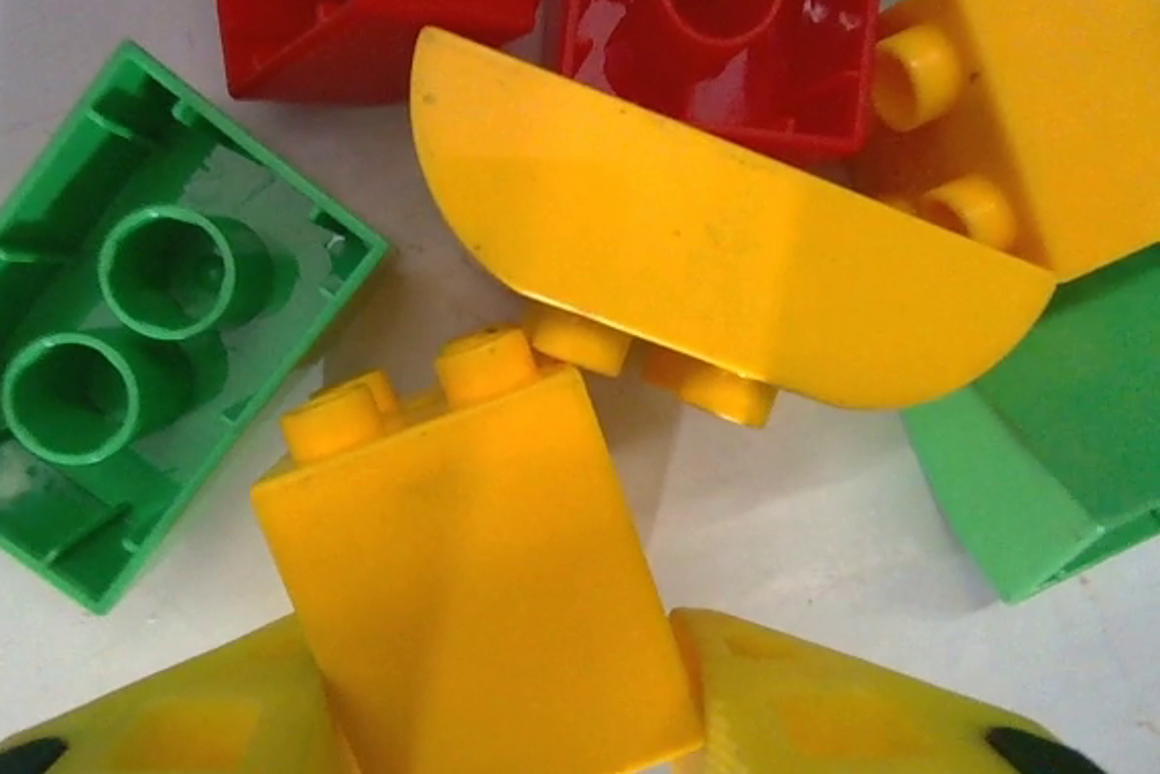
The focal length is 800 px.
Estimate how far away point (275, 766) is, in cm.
6.0
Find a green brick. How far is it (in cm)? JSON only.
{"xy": [104, 397], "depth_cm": 9.2}
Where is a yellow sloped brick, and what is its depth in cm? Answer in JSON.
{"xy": [470, 579], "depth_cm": 7.4}
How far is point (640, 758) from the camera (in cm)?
7.5
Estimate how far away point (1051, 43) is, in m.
0.074
